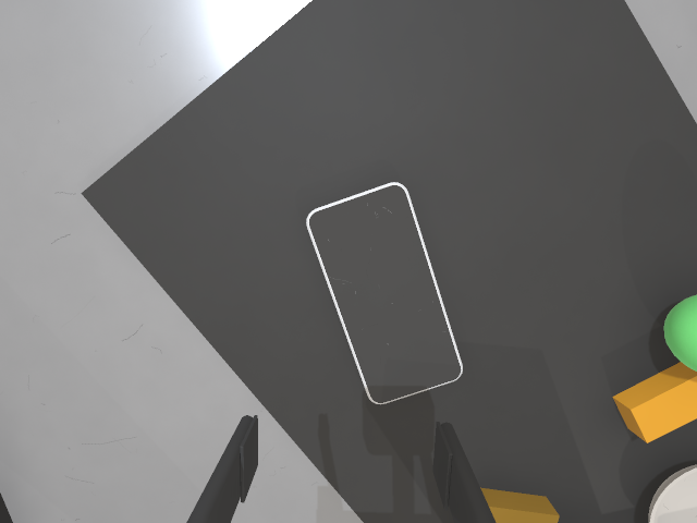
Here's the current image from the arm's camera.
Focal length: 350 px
Along the tool axis, the block located at 660,402 sits beyond the tool tip by 4.8 in.
Looking down the gripper's axis, the fingertips are behind the phone by 5.0 in.
The lateral and vertical move bringing the gripper in line with the spot at 215,177 is 3.6 in left and 4.0 in up.
The straight-line distance between the gripper tips and the block located at 520,507 is 8.9 in.
Of the spot at 89,93 and the spot at 147,291, the one with less distance to the fingertips is the spot at 147,291.
The sideways and vertical offset from the gripper's axis to the phone is 1.0 in right and 0.9 in up.
